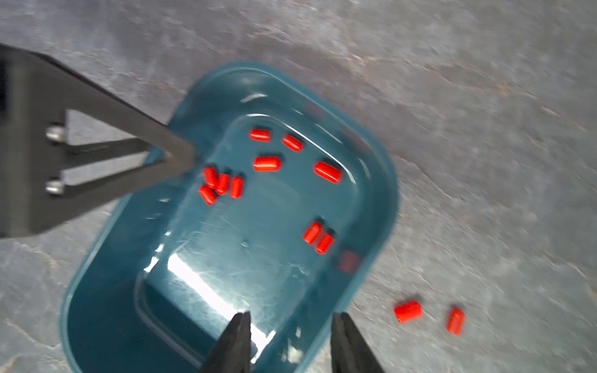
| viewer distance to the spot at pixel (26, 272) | 0.242 m. |
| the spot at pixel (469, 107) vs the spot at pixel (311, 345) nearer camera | The spot at pixel (311, 345). |
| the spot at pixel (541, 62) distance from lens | 0.232 m. |
